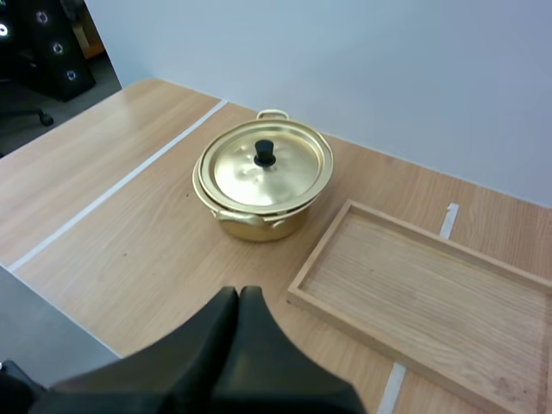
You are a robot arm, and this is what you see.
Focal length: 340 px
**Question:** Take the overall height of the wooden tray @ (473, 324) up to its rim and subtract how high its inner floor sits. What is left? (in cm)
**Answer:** 1.5

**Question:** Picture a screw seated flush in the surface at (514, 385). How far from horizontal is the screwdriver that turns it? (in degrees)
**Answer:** 89

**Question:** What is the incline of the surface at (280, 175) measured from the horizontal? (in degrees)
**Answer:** 7

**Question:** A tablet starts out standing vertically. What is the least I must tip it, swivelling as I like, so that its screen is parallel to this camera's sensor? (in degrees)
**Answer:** 48

